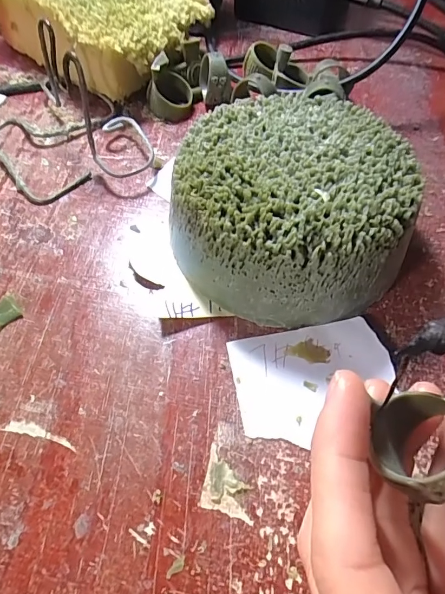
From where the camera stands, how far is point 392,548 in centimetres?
11.1

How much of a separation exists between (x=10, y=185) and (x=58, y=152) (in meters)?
0.034

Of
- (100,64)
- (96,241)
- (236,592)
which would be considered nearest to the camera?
(236,592)

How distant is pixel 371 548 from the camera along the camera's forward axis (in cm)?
8.4

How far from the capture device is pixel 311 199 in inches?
5.88

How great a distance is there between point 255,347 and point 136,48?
0.184 m

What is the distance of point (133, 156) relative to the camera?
23.1cm

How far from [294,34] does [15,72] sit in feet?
0.673

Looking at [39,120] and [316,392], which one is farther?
[39,120]

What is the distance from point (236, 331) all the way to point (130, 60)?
17.3 centimetres

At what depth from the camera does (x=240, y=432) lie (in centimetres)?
14.7

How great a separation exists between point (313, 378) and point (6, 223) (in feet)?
0.546

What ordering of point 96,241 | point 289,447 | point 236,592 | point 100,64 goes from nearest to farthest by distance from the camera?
point 236,592
point 289,447
point 96,241
point 100,64

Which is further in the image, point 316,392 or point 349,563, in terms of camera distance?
point 316,392

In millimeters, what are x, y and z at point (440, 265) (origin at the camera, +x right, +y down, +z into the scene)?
(103, -15, 190)

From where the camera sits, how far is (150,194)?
215mm

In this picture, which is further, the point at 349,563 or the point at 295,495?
the point at 295,495

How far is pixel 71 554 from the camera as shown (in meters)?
0.127

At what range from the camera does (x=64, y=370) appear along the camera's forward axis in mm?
160

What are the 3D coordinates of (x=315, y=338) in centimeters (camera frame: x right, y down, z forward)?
(3.9, 1.7, 16.7)

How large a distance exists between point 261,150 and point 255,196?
2.6cm

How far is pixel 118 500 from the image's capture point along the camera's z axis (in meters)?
0.135

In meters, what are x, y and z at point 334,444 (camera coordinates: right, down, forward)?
(0.026, 0.035, 0.094)
